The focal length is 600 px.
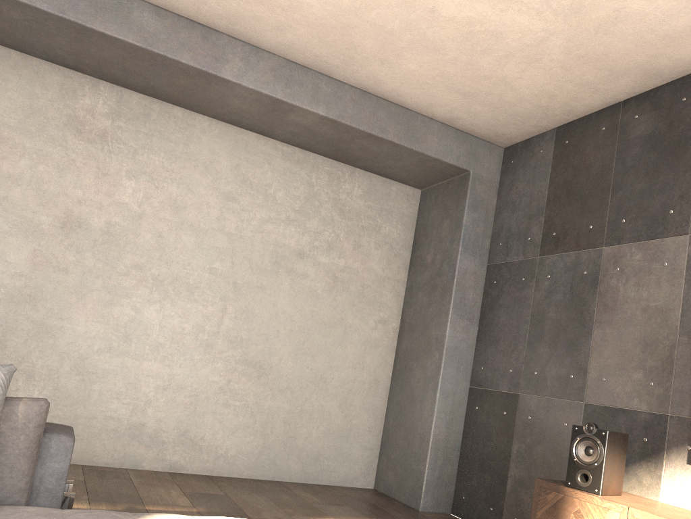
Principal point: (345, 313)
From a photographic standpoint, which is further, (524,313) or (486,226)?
(486,226)

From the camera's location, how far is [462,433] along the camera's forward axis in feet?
15.7

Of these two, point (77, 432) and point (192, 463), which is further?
point (192, 463)

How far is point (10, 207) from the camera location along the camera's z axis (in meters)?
4.08

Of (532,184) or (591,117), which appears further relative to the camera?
(532,184)

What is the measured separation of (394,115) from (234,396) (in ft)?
8.26

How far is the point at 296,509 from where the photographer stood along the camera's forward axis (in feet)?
13.2

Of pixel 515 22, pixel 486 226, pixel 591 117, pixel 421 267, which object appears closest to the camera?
pixel 515 22

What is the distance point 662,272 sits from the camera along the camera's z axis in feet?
11.4

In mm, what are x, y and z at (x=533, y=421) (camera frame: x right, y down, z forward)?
(1306, 744, 4142)

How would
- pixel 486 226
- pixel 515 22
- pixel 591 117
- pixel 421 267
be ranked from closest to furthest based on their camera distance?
pixel 515 22
pixel 591 117
pixel 486 226
pixel 421 267

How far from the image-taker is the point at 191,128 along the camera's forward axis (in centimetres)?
464

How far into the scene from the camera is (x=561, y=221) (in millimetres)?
4281

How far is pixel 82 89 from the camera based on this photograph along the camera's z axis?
4302 millimetres

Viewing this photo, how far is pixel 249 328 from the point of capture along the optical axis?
4.81 meters

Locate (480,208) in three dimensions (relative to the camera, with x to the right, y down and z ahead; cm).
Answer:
(112, -87, 493)

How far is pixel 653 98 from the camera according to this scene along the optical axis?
378 centimetres

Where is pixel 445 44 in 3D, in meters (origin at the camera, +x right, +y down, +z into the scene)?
(0.62, -1.68, 3.71)

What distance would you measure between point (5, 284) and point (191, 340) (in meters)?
1.32

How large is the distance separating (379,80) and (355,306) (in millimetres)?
1878

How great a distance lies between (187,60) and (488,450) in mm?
3462

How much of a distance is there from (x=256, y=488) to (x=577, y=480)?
7.71ft

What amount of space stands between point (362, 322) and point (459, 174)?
1.51m
